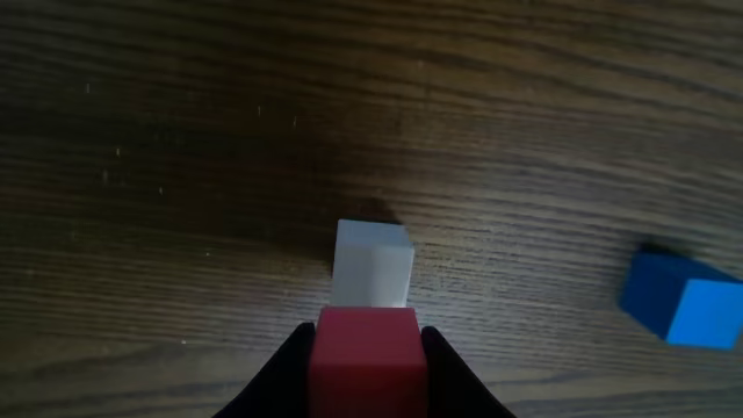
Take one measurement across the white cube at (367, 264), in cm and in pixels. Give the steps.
Physical span: about 2.5 cm
Endpoints: (335, 262), (411, 269)
Apparent span = sqrt((411 - 335)^2 + (269 - 262)^2) = 76 px
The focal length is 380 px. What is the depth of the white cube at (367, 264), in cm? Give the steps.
Distance from the camera = focal length * physical span / apparent span = 380 * 2.5 / 76 = 12.5 cm
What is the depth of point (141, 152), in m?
0.137
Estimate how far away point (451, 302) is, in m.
0.157
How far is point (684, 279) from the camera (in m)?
0.132
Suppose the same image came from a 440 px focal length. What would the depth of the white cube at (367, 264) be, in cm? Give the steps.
Distance from the camera = focal length * physical span / apparent span = 440 * 2.5 / 76 = 14.5 cm
